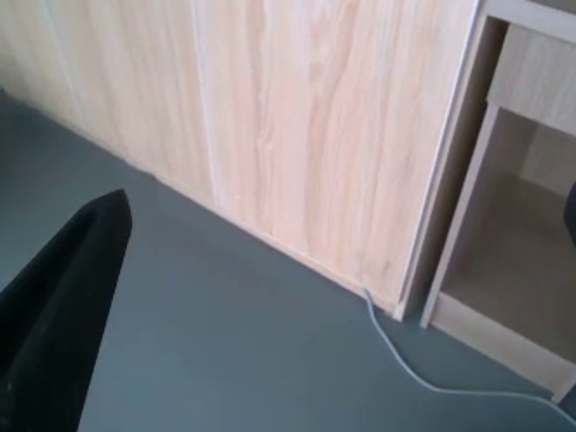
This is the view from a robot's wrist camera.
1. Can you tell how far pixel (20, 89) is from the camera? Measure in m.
1.426 meters.
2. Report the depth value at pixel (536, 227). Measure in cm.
114.4 centimeters.
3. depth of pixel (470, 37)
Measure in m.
0.685 meters.
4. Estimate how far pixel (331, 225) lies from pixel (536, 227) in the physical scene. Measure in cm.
43.2 centimeters.
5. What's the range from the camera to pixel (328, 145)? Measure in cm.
92.5 centimeters.
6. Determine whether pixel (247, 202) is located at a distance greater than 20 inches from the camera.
Yes.
